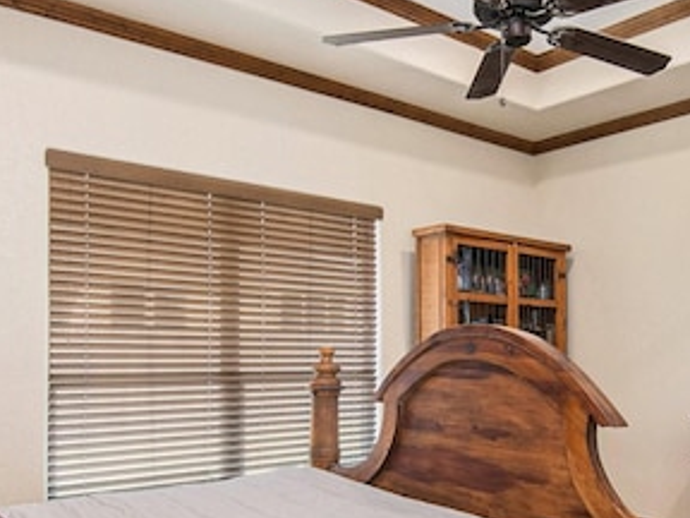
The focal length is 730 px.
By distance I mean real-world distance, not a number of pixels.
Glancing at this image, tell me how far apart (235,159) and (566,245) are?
222cm

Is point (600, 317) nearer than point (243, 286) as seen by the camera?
No

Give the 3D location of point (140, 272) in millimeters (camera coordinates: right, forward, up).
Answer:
(-911, 3690, -78)

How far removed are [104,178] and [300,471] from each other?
5.41 feet

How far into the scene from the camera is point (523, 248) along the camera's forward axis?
4.61 metres

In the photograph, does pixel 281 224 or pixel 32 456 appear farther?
pixel 281 224

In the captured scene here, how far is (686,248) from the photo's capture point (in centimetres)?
415

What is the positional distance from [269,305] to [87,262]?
34.1 inches

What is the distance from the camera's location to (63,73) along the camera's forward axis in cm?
361

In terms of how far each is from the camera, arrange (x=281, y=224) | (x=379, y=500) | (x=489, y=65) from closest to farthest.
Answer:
(x=379, y=500), (x=489, y=65), (x=281, y=224)

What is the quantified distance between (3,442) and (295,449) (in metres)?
1.32

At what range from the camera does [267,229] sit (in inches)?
159

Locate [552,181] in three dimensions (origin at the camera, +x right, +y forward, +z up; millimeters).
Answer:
(1493, 5138, 565)

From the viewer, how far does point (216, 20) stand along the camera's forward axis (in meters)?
3.65

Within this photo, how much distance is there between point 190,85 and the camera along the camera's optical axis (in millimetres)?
3908

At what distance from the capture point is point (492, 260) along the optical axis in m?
4.50

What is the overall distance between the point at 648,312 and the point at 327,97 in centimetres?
233

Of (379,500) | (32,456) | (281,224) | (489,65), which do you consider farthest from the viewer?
(281,224)

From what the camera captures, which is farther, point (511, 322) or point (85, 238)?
point (511, 322)

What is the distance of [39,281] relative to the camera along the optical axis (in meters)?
3.45

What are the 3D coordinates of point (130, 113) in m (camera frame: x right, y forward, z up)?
(-0.94, 3.74, 0.65)

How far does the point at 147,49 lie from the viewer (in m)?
3.82

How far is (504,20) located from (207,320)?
213cm
